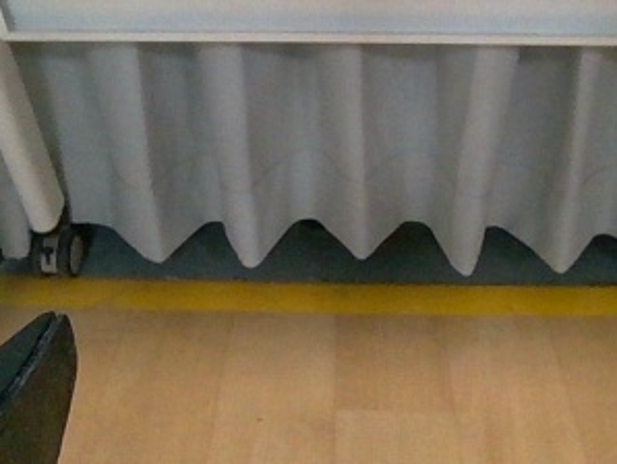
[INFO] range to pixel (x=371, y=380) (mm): 845
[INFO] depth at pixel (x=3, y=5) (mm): 706
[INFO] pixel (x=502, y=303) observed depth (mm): 929
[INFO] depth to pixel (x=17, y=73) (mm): 773
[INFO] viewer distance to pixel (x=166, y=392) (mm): 833
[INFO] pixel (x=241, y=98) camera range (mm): 800
